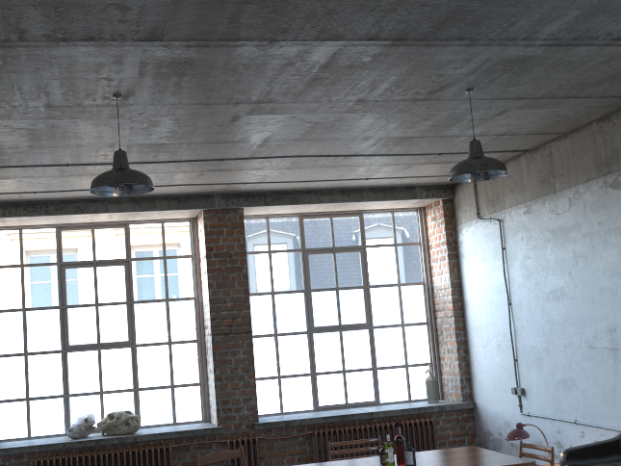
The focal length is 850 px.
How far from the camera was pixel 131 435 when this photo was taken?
35.3 feet

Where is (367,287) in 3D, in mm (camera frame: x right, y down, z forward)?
(835, 804, 12658)

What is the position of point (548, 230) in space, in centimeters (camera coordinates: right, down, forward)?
(270, -3, 985)

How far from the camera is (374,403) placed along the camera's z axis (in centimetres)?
1246

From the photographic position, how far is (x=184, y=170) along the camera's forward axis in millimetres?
9712

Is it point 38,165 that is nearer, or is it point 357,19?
point 357,19

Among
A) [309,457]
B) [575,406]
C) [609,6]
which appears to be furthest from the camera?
[309,457]

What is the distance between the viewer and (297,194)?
1170cm

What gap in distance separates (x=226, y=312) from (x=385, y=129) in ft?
13.0

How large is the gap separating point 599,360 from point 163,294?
231 inches

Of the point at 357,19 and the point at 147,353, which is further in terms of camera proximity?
the point at 147,353

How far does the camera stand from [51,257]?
11.6 metres

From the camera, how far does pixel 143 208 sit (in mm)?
11165

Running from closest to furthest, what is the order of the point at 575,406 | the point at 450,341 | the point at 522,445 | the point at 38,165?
the point at 522,445 → the point at 38,165 → the point at 575,406 → the point at 450,341

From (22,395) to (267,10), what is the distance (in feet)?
29.1

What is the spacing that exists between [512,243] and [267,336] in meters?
3.72

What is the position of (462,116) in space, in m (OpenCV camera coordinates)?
(1.46, -1.11, 8.28)

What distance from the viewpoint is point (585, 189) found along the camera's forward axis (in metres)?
9.08

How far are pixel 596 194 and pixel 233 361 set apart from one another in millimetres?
5068

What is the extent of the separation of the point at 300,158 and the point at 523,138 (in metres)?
2.46

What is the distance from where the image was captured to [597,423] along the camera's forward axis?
29.8ft

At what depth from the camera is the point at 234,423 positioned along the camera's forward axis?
11.2m

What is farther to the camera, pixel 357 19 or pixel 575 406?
pixel 575 406
